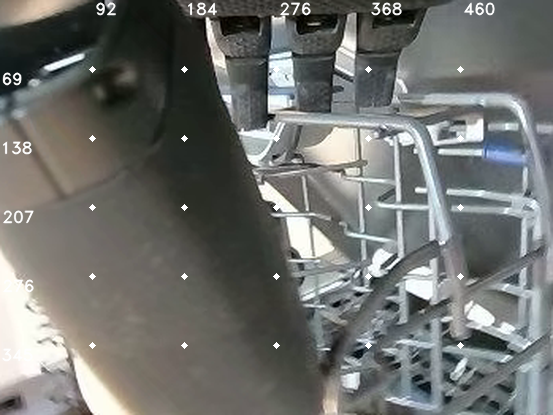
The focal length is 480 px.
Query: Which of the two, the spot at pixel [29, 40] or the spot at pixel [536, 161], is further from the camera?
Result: spot at pixel [536, 161]
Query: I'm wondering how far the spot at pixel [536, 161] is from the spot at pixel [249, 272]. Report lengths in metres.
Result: 0.161
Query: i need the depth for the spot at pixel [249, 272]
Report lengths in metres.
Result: 0.075
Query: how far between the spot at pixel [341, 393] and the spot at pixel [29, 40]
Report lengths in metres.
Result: 0.099
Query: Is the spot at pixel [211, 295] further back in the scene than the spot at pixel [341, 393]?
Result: nope
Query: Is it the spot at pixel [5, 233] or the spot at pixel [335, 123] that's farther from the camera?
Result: spot at pixel [335, 123]
